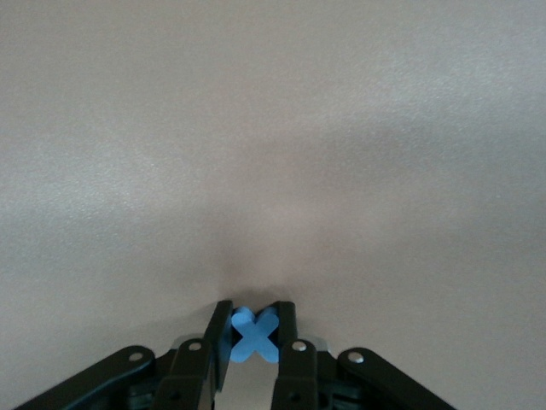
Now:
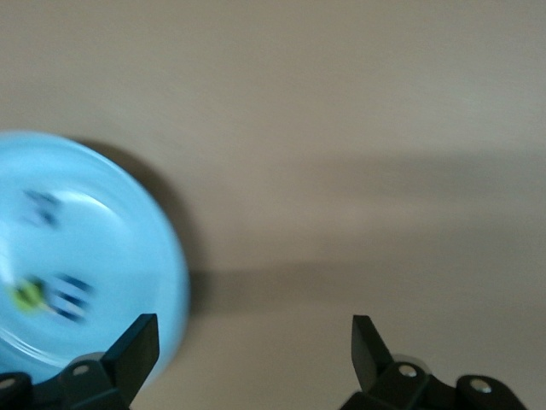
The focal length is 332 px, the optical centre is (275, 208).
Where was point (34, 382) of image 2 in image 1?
on the gripper
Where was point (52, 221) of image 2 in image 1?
out of view
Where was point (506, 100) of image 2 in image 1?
[136, 110]
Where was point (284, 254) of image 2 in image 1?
out of view
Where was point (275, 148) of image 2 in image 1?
out of view
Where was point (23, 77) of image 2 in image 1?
out of view
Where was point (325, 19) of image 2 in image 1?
out of view
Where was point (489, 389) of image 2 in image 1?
on the gripper
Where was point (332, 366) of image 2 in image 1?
out of view
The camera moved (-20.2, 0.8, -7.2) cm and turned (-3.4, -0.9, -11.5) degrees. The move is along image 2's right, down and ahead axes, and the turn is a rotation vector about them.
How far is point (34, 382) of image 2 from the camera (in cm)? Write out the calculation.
Match in image 1: it moves with the camera, so can't triangulate
Estimated depth ≈ 25.4 cm
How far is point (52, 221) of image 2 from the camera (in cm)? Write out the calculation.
Match in image 1: out of view, so can't triangulate
Estimated depth ≈ 24.5 cm
